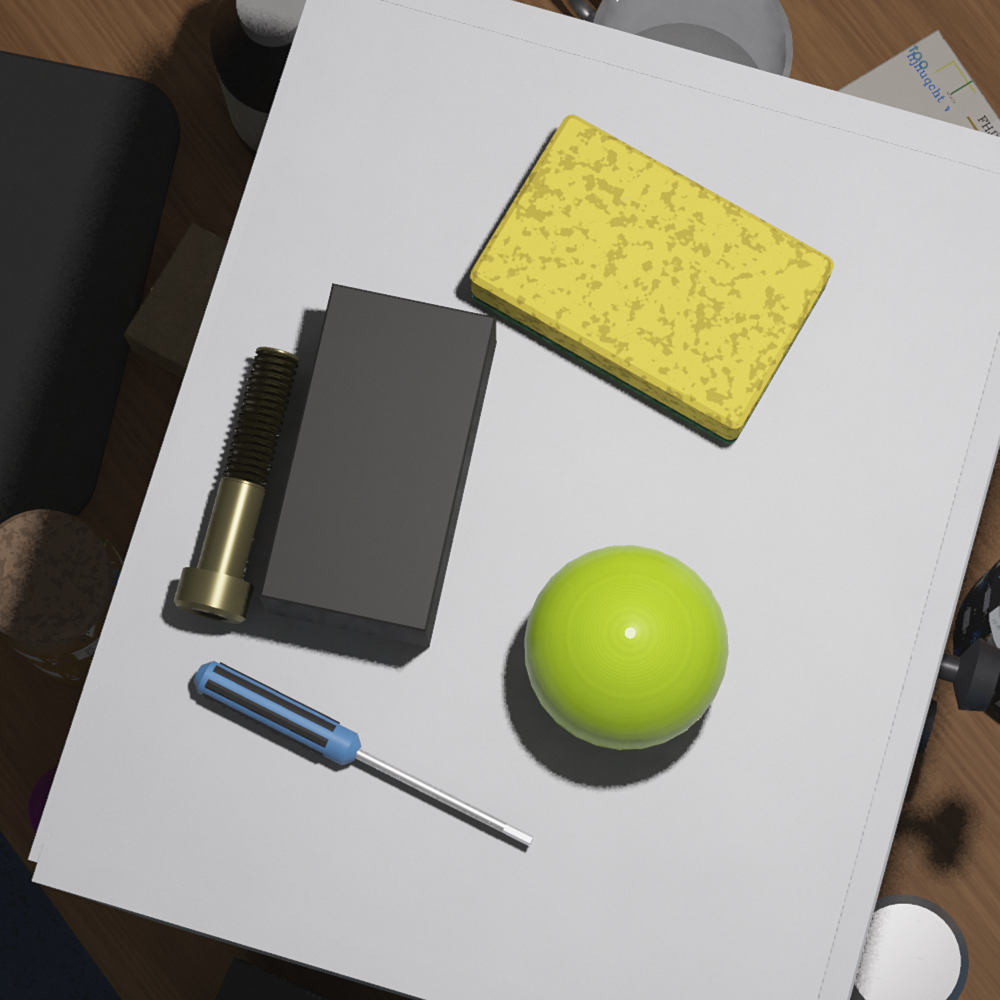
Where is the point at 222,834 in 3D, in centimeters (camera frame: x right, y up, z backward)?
(-9.3, -11.2, -96.5)

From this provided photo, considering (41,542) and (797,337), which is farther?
(41,542)

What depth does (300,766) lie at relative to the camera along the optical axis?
0.970 metres

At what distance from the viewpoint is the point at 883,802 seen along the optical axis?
3.220ft

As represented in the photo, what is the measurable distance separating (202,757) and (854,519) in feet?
0.772

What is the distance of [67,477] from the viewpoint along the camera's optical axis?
4.360ft

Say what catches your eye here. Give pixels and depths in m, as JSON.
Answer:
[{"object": "sponge", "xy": [650, 278], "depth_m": 0.971}, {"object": "box", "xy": [379, 465], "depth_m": 0.949}]

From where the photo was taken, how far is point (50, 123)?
4.462ft

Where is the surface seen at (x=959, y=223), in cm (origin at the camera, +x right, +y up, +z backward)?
(16.0, 9.6, -100.3)

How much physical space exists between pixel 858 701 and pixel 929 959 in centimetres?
23.1

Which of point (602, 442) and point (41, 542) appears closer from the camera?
point (602, 442)

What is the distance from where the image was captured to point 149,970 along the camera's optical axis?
1.298 m

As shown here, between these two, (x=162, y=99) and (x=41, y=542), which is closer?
(x=41, y=542)

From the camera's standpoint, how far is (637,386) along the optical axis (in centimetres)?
98.2

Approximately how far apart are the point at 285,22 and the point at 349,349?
1.034ft

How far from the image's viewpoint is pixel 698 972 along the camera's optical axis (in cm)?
95.6

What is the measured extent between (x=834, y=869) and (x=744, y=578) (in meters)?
0.102

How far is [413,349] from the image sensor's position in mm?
956
